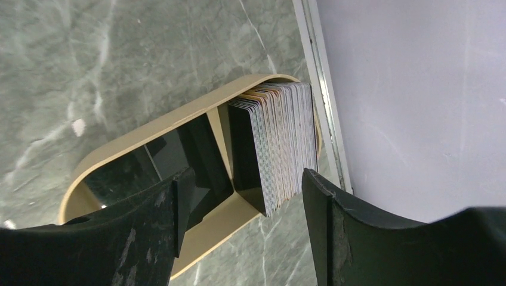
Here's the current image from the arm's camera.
Horizontally, the beige tray at pixel (234, 213) is offset from the gripper to the left.
